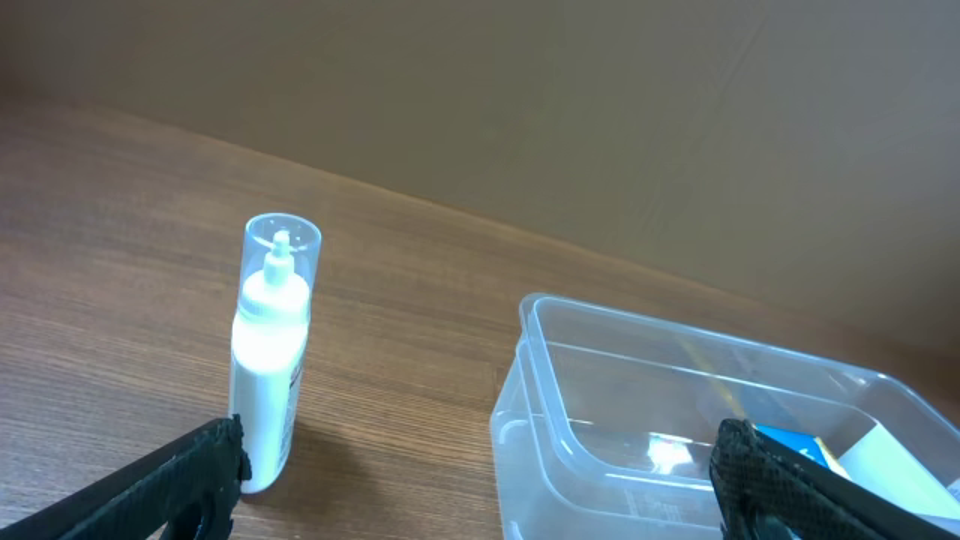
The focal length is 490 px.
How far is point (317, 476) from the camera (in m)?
0.259
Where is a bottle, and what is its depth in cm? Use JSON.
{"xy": [281, 242], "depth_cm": 19.8}
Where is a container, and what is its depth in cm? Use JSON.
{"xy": [627, 381], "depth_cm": 34.5}
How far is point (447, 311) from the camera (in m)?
0.427
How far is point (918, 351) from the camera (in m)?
0.735
